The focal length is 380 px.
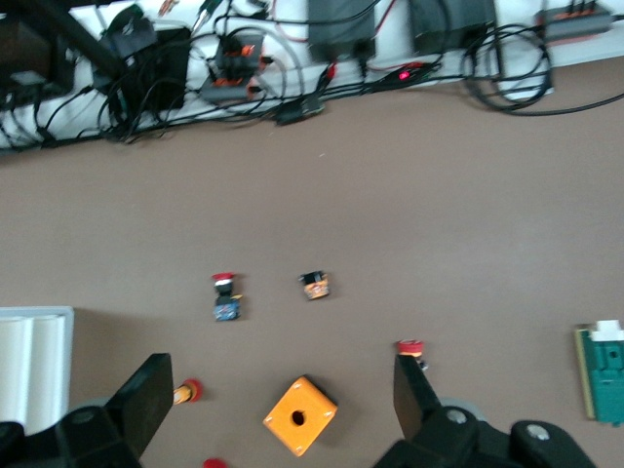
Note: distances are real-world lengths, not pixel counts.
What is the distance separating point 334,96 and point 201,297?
430 millimetres

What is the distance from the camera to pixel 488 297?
1.892 ft

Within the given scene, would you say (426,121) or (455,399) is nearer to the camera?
(455,399)

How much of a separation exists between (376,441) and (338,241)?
316mm

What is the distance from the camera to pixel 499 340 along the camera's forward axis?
564mm

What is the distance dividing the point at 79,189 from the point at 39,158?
13.0 cm

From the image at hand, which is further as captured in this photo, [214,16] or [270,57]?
[214,16]

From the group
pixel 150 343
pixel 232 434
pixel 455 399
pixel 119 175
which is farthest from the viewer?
pixel 119 175

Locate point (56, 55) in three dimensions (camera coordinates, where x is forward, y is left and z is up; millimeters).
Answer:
(765, 529, 375)

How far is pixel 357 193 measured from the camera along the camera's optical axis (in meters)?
0.642

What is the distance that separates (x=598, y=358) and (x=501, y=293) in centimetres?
14.1

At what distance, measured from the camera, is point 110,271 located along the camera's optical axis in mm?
709

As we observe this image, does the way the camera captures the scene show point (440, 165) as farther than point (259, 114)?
No

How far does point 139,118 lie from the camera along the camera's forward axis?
0.719 m

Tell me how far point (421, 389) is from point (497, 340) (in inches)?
20.23

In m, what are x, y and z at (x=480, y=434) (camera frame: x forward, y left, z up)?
(0.102, -0.045, -0.053)

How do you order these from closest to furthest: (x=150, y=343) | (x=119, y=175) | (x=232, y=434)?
1. (x=232, y=434)
2. (x=150, y=343)
3. (x=119, y=175)

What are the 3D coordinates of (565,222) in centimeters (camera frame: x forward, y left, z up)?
(57.4, -38.3, 2.4)

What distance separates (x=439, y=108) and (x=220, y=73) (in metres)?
0.402

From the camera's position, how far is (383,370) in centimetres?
58.8

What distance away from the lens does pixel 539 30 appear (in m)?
0.609

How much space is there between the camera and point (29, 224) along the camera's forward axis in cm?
76.2

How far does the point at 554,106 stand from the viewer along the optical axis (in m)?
0.603
